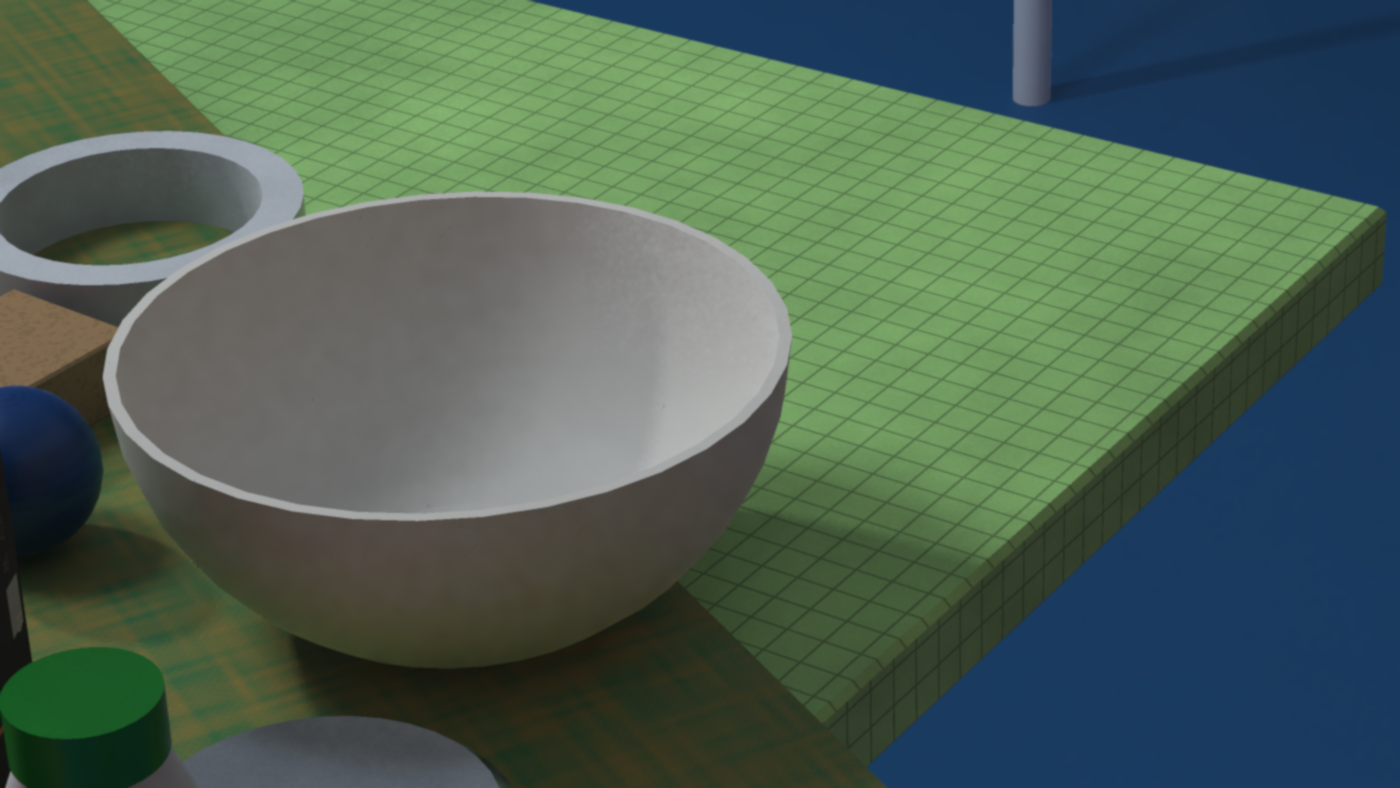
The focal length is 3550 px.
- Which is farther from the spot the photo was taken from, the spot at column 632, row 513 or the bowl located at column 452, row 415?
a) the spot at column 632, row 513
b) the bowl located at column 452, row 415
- b)
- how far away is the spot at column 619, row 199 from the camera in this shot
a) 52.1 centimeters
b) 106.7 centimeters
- b)
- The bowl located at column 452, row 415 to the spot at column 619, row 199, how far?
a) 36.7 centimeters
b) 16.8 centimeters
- b)
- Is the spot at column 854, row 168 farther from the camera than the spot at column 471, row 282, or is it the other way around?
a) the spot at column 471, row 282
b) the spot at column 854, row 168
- b)
